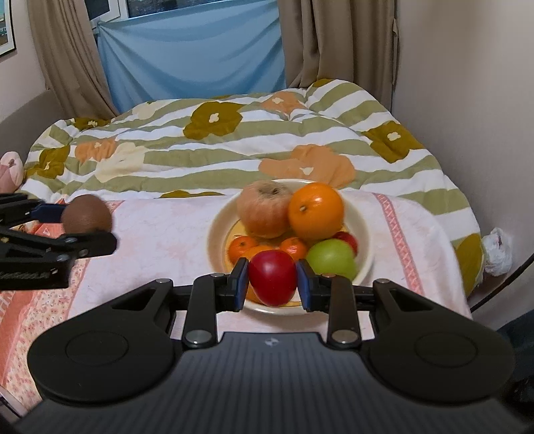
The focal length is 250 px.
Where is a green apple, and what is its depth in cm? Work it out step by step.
Pixel: (330, 258)
Opposite edges: (307, 252), (355, 262)
Size in pixels = √((355 - 307)² + (262 - 252)²) = 49 px
Actual size ≈ 5.0 cm
Depth = focal length × actual size / size in pixels = 250 × 5.0 / 49 = 25.5 cm
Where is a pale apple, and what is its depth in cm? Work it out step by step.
Pixel: (263, 208)
Opposite edges: (260, 237), (265, 180)
Size in pixels = √((265 - 260)² + (237 - 180)²) = 57 px
Actual size ≈ 6.8 cm
Depth = focal length × actual size / size in pixels = 250 × 6.8 / 57 = 29.8 cm
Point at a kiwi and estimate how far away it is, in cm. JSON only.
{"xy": [86, 213], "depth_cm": 15.5}
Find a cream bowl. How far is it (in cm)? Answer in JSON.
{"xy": [217, 233], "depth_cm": 30.8}
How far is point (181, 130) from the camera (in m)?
0.948
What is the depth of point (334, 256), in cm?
23.3
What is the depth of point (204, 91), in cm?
138.9
